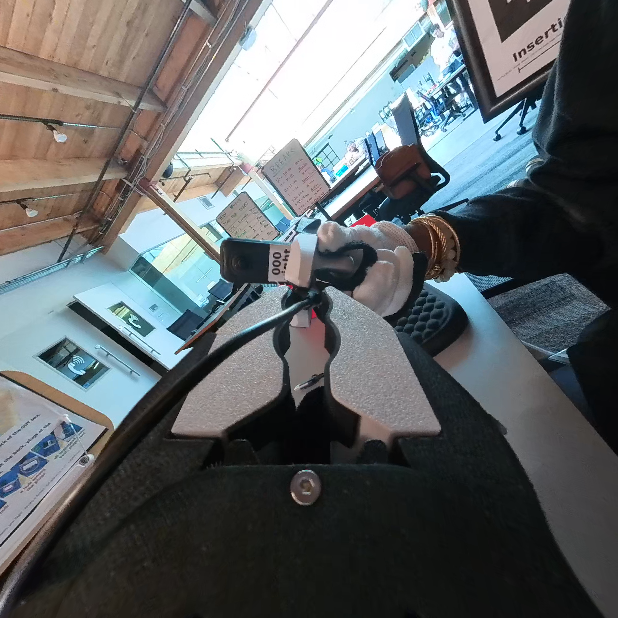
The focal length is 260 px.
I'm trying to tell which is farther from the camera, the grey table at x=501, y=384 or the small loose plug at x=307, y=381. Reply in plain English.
Between the small loose plug at x=307, y=381 and the grey table at x=501, y=384, the one that lies farther from the camera is the small loose plug.
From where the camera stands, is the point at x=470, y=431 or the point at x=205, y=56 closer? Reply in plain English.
Measured from the camera, the closer of the point at x=470, y=431 and the point at x=205, y=56 is the point at x=470, y=431.
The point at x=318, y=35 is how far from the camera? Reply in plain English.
In camera coordinates, the point at x=318, y=35 has a depth of 4439 millimeters.
